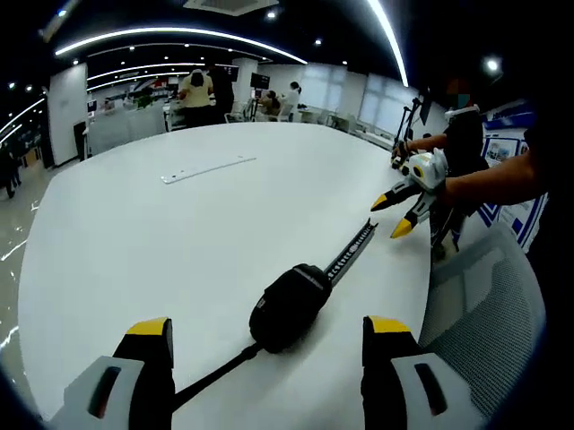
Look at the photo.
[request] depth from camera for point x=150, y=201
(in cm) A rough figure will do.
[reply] It's roughly 33cm from the lens.
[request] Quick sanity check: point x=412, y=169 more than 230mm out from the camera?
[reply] Yes
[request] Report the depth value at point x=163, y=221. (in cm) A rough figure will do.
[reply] I'd estimate 29cm.
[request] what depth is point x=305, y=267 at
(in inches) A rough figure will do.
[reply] Roughly 7in.
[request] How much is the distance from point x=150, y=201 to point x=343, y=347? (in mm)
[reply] It's about 423mm.
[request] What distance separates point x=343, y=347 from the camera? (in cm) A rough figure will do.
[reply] I'd estimate 18cm.
